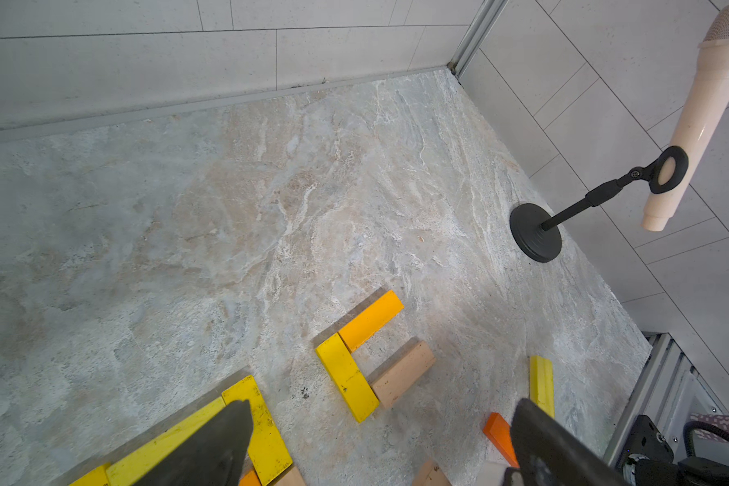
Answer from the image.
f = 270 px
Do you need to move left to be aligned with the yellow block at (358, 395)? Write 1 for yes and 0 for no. 1
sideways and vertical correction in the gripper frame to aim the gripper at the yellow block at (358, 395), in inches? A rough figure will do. left 1 in, down 7 in
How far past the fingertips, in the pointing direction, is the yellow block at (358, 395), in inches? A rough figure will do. 6 in
